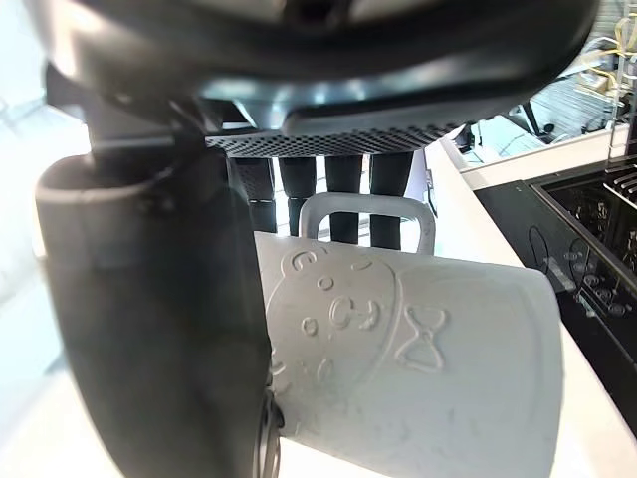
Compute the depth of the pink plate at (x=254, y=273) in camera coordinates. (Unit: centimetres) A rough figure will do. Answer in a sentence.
I can't tell, because I don't see any pink plate.
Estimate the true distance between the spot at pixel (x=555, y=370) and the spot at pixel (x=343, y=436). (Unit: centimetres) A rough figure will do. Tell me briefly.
Best guess: 5 cm.
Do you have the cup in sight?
Yep
